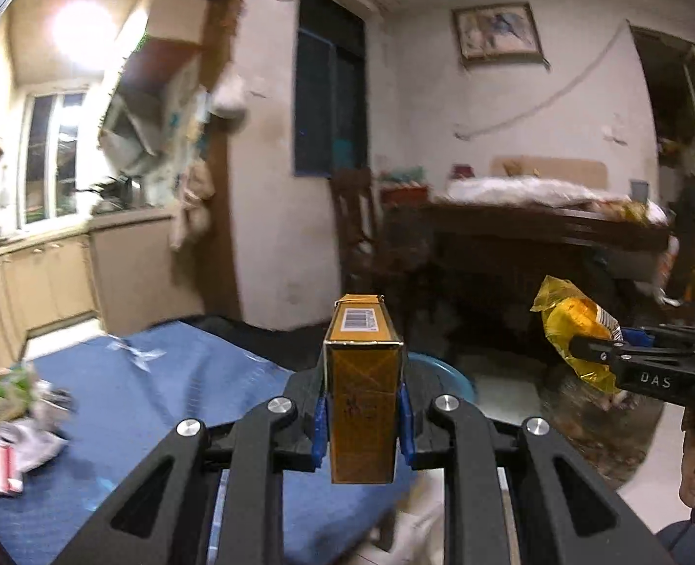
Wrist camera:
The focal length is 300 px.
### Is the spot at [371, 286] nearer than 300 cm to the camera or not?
Yep.

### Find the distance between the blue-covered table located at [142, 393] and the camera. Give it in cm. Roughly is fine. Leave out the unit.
34

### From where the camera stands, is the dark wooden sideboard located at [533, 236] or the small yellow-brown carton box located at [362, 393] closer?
small yellow-brown carton box

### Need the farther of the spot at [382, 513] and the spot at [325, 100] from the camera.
spot at [325, 100]

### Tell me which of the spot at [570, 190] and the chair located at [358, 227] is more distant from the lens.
chair located at [358, 227]

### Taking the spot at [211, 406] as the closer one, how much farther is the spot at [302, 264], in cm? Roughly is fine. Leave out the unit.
110

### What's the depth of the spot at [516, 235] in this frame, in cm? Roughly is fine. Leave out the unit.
66

